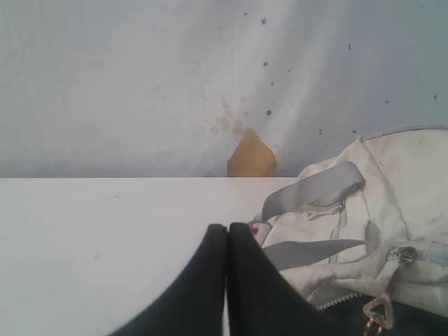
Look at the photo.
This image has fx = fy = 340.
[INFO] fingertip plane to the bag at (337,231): 0.281 meters
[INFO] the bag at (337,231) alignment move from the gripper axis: right: 0.145 meters and down: 0.179 meters
